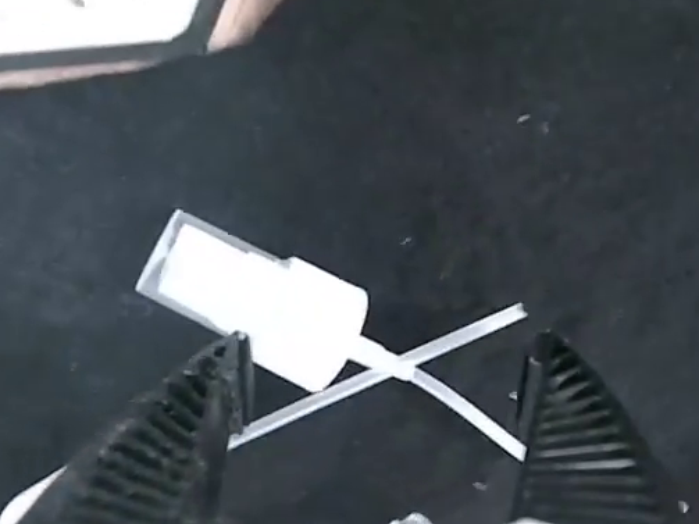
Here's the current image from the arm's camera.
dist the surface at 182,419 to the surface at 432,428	70 mm.
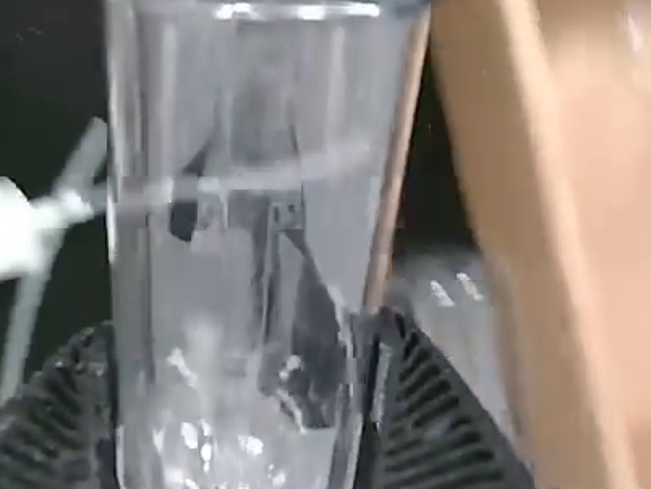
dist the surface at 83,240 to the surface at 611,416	149 mm.
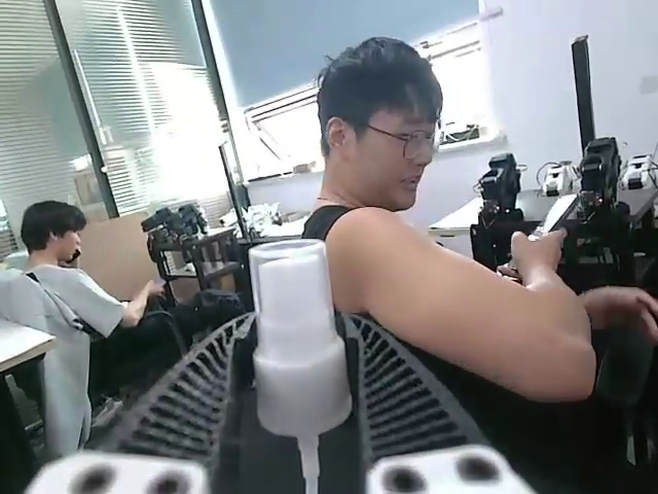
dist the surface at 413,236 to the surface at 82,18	2991 mm.
